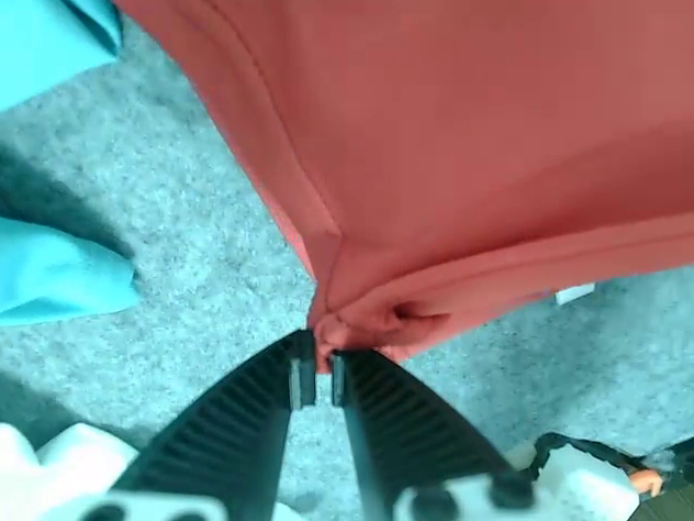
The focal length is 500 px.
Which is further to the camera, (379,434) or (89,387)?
(89,387)

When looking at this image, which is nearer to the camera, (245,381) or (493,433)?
(245,381)

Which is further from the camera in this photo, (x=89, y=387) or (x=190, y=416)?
(x=89, y=387)

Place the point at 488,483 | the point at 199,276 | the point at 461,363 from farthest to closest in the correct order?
the point at 461,363, the point at 199,276, the point at 488,483

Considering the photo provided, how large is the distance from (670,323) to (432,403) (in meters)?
0.173

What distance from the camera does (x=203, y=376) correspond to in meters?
0.192

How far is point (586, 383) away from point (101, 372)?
21.7cm

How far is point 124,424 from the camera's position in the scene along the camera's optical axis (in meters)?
0.211

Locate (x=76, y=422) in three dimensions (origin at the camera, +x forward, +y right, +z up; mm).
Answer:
(204, -111, -66)

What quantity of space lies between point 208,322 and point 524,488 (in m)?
0.121

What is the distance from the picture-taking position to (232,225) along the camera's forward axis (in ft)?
0.486

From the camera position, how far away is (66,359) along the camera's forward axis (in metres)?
0.175

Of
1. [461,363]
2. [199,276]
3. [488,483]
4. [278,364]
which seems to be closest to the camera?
[488,483]

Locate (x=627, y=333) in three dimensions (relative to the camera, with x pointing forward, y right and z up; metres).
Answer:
(0.222, 0.122, -0.032)

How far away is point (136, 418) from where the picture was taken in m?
0.208

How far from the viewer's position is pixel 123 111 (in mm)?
117

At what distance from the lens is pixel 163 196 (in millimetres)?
136

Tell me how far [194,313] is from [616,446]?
0.853ft

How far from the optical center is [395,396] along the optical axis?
0.340 feet

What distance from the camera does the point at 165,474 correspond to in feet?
0.273

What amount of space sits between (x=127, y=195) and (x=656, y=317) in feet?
0.693

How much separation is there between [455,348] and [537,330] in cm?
3.5

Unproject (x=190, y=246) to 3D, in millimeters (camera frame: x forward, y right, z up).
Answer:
(152, -48, 4)
